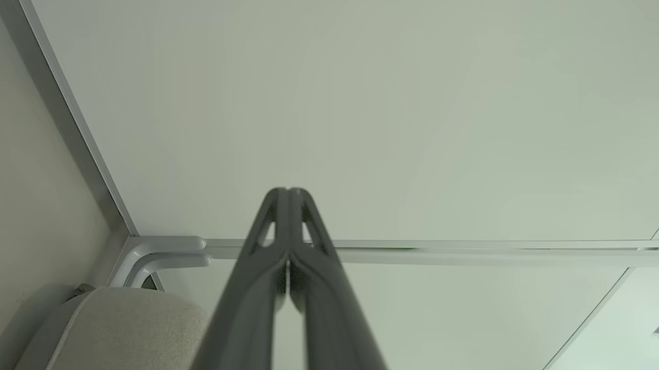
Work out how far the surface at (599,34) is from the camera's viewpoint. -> 22 inches.
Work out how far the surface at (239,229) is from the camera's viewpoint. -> 33 inches.
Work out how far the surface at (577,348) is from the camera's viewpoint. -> 45 inches.
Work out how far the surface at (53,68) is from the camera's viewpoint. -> 22 inches.
